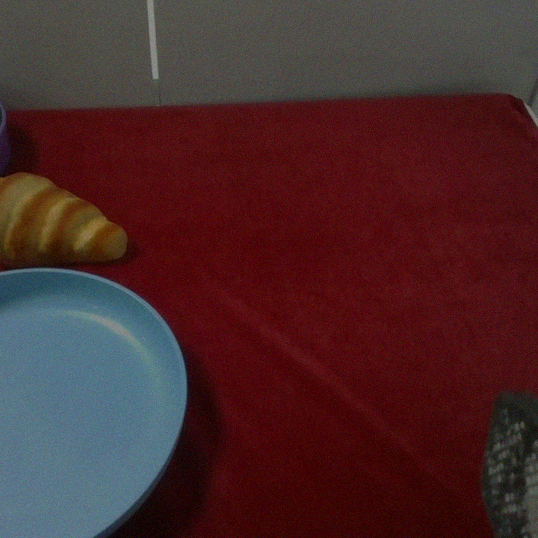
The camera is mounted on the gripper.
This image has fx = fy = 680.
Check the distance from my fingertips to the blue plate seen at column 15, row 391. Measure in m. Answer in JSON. {"result_m": 0.332}
